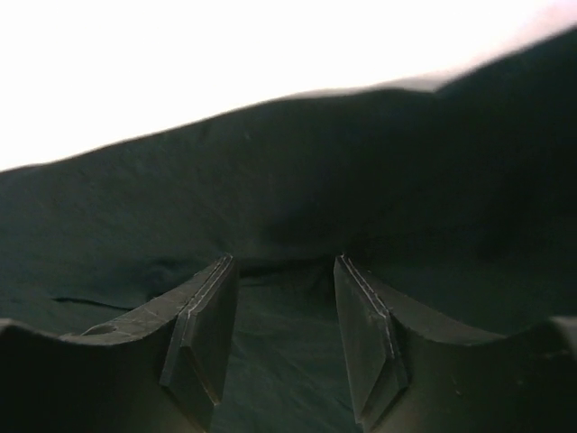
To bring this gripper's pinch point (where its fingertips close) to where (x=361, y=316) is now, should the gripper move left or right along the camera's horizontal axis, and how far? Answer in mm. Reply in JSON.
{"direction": "right", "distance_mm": 24}

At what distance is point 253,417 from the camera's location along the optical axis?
269mm

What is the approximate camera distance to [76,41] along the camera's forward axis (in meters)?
0.174

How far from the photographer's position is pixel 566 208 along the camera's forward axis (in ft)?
0.393

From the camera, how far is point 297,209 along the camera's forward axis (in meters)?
0.160

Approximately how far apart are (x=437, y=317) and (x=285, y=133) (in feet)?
0.307

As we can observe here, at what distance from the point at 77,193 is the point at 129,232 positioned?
1.67 inches

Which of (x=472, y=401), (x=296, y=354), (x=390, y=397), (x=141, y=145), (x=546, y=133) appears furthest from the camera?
(x=296, y=354)

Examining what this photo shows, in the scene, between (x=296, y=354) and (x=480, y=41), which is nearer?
(x=480, y=41)

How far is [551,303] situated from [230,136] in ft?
0.493

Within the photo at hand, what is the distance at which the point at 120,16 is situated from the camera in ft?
0.523

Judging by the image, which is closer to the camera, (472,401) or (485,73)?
(472,401)

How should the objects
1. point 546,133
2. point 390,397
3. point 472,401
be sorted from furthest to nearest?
1. point 546,133
2. point 390,397
3. point 472,401

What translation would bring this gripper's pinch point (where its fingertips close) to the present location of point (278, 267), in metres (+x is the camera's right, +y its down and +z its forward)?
(-0.001, 0.008, 0.032)

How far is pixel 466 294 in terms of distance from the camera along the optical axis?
152 mm

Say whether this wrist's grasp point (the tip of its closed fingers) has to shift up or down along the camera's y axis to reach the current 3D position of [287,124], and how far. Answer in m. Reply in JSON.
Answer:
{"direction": "up", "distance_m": 0.056}

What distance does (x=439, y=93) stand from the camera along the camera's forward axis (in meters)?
0.120

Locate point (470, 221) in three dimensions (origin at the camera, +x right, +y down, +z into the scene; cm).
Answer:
(6.9, 0.2, 13.3)

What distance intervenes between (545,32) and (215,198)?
0.468 ft

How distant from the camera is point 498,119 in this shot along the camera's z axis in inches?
4.56

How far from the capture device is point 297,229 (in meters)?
0.165

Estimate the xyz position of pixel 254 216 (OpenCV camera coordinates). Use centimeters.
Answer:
(-1.5, 0.0, 17.2)

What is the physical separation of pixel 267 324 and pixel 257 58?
14.3cm

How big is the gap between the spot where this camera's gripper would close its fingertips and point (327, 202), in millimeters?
32

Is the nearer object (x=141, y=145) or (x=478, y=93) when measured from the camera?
(x=478, y=93)

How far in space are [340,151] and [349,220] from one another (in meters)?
0.031

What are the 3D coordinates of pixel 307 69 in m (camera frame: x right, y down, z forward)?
(0.008, -0.058, 0.141)
